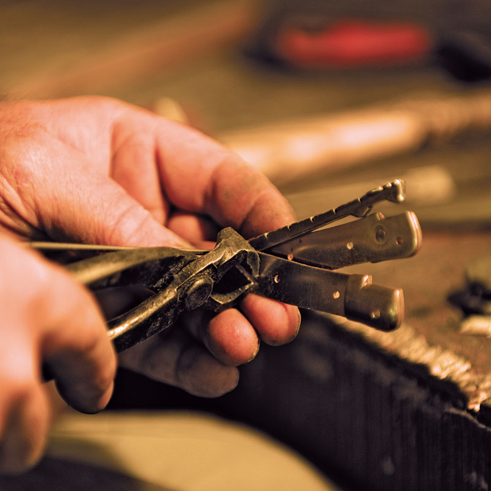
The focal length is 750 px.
what is distance of the knife handle part at pixel (356, 242) to the camera
No need to be exact.
27 cm

